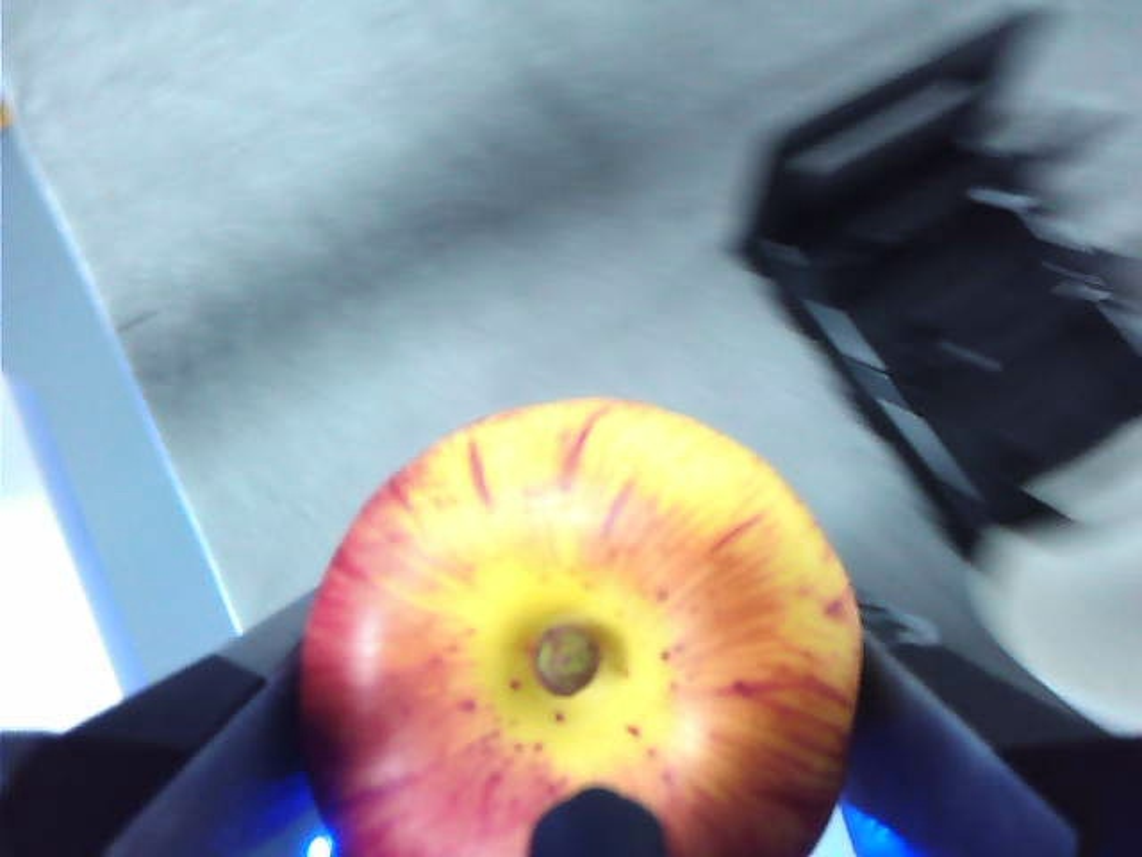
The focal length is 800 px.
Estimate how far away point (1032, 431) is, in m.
0.308
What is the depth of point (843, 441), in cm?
33.3
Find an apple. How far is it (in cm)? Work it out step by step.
Location: (589, 597)
Opposite edges: (307, 628), (859, 628)
Apparent size = 859 - 307 = 552 px
Physical size ≈ 7.6 cm
Depth = focal length × physical size / apparent size = 800 × 7.6 / 552 = 11.0 cm
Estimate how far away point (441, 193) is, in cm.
37.2
